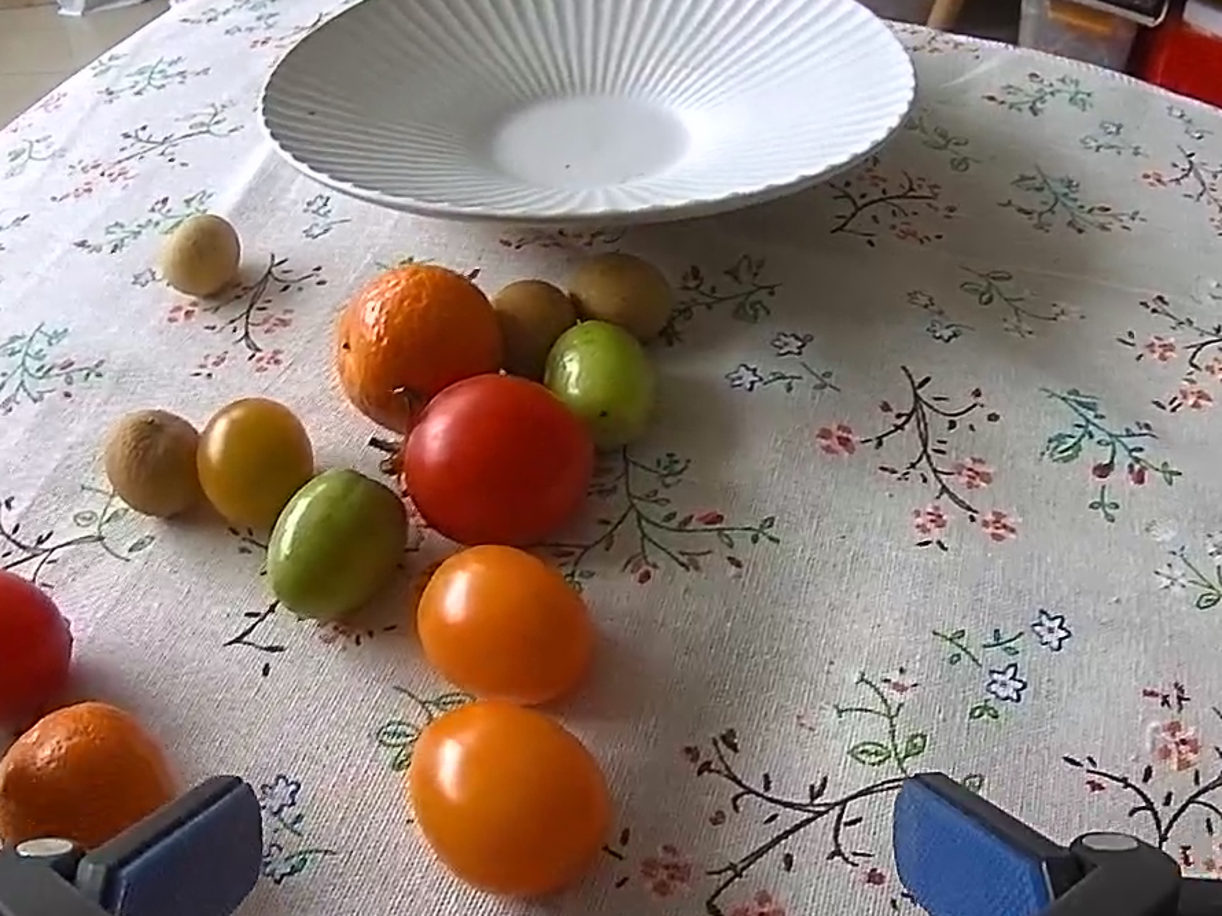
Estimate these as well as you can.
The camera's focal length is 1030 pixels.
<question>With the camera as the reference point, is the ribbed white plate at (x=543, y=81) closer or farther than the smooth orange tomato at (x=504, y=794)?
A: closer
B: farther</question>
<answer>B</answer>
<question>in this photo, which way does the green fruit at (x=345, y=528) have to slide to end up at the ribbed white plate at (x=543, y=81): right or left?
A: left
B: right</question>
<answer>B</answer>
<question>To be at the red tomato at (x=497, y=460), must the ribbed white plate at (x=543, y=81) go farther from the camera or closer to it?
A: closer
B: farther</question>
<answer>A</answer>
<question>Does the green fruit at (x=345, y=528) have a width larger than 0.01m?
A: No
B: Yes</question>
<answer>B</answer>
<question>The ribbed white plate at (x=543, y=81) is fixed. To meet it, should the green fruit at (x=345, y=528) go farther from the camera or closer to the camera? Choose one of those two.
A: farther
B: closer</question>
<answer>A</answer>
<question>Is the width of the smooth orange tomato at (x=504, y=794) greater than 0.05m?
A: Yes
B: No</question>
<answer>B</answer>
